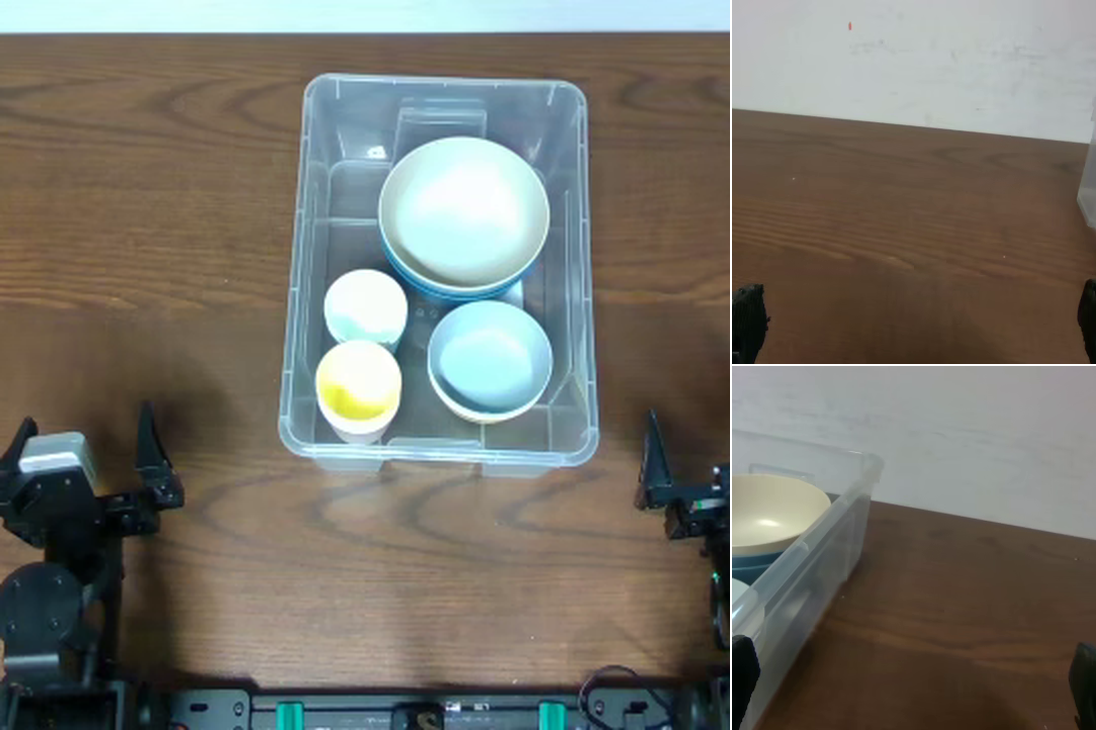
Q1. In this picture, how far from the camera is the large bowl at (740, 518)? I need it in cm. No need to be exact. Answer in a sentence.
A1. It's 39cm away.

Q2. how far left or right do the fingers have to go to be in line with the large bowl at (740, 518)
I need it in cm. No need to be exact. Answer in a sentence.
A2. That's 21cm left.

